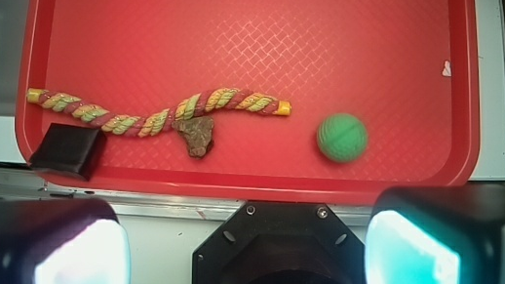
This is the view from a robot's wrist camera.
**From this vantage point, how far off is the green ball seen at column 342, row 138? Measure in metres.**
0.259 m

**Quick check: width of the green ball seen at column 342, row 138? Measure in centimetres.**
4.0 cm

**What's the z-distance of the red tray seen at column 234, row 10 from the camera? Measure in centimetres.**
30.1 cm

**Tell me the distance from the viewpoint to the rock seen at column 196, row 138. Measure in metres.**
0.266 m

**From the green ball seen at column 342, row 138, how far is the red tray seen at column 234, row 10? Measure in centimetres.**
15.0 cm

